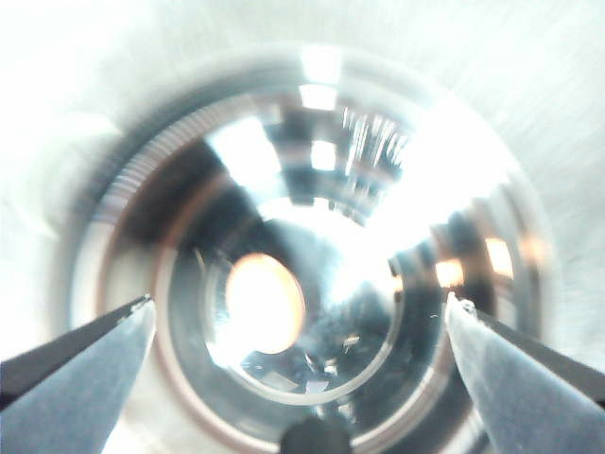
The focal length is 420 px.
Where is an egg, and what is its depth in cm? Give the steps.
Position in the image: (266, 303)
Edge pixels: (265, 253), (265, 353)
Span in the image = 353 − 253 = 100 px
Actual span ≈ 6.9 cm
Distance = focal length × actual span ÷ span in the image = 420 × 6.9 ÷ 100 = 29.0 cm
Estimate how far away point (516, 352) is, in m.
0.10
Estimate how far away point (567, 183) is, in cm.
32.8
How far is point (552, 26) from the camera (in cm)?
34.6
